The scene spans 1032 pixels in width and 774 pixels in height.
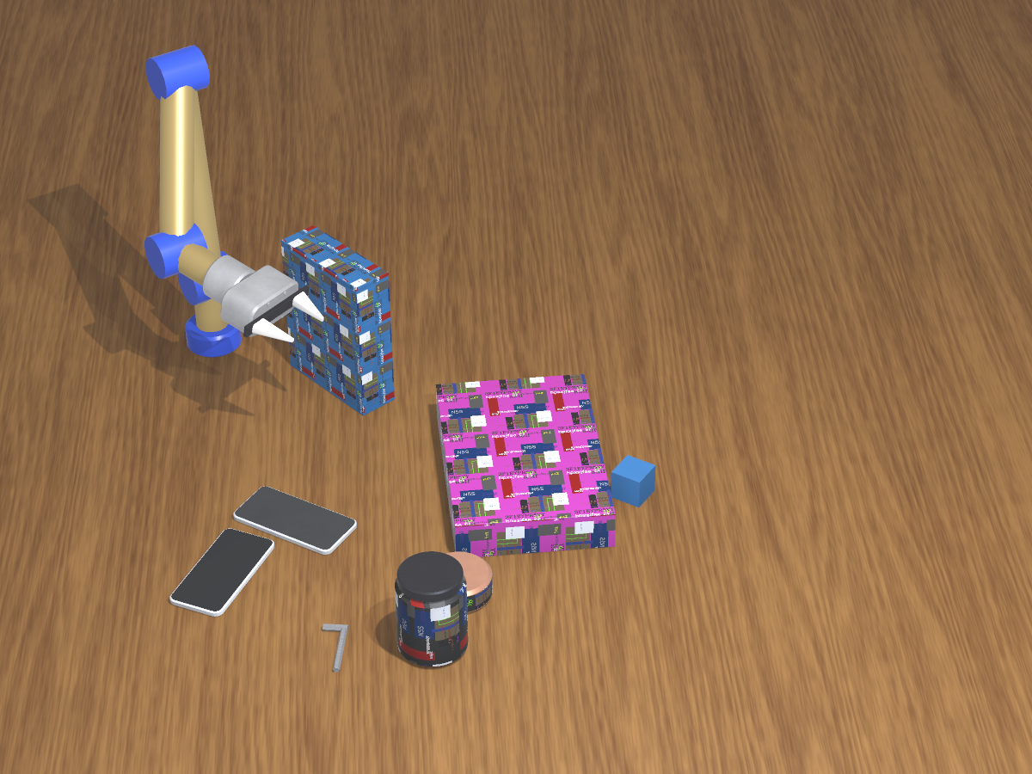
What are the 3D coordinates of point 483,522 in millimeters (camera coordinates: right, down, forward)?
(-40, 169, 2951)

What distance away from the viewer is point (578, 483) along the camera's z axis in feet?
9.881

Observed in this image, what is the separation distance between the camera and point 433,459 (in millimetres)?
3143

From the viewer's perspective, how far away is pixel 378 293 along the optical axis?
313.3 cm

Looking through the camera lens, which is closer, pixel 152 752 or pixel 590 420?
pixel 152 752

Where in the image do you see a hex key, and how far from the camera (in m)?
(340, 641), 2.845 m

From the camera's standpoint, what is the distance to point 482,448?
3073mm

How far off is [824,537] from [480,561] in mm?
446

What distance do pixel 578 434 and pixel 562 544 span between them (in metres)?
0.178

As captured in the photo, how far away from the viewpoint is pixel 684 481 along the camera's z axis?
3102mm

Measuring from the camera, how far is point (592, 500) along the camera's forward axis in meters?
2.984

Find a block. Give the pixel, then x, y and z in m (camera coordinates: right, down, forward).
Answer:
(633, 481), at (0.151, 0.121, 3.038)

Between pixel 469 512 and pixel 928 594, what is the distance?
578 mm

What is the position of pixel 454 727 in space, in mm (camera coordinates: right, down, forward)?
(-71, 395, 2737)

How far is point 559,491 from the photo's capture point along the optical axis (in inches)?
118.09

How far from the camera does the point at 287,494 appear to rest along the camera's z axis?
3.073 m

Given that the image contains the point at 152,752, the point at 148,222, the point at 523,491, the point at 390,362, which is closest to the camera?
the point at 152,752

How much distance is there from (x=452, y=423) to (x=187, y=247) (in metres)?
0.421

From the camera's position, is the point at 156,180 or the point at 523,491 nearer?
the point at 523,491
